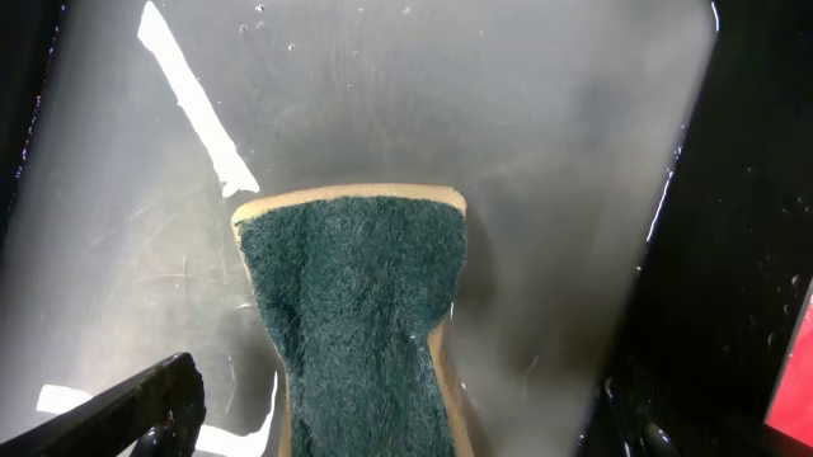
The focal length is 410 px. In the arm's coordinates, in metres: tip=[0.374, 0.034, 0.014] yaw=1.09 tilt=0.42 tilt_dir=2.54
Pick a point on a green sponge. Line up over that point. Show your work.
Green sponge: pixel (349, 317)
Going straight down, the gripper lands at: (403, 375)
Error right in the picture ≈ -0.011 m
Error up in the picture ≈ 0.015 m
Picture right, in the arm's axes = (cos(yaw), sin(yaw)) = (cos(1.09), sin(1.09)) = (0.462, 0.887)
Picture up, in the arm's axes = (-sin(yaw), cos(yaw)) = (-0.887, 0.462)
Move = error right × picture right + error up × picture up = -0.011 × (0.462, 0.887) + 0.015 × (-0.887, 0.462) = (-0.018, -0.003) m
New position = tip + move = (0.374, 0.034) + (-0.018, -0.003) = (0.356, 0.031) m
Length of the move = √((-0.018)² + (-0.003)²) = 0.018 m
Lined up already (within 0.02 m)? 0.018 < 0.02, so yes
